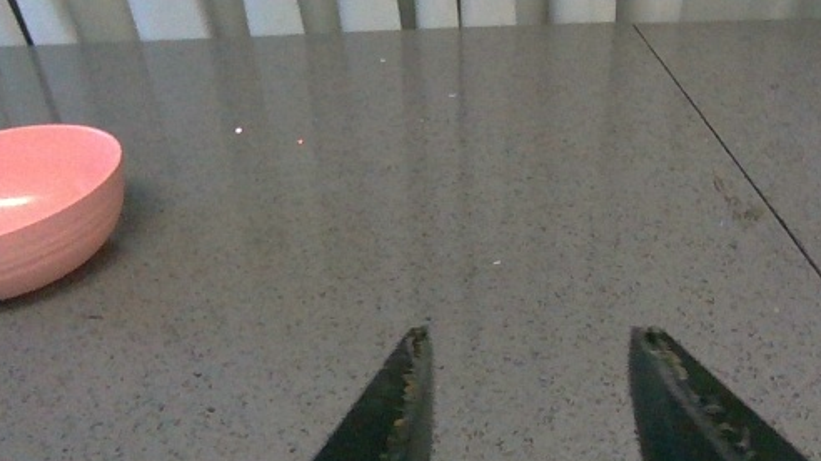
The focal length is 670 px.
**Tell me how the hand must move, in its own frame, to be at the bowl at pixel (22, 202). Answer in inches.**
10.9 inches to the left; 5.5 inches down; 10.8 inches forward

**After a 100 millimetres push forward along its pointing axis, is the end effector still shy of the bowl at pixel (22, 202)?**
yes

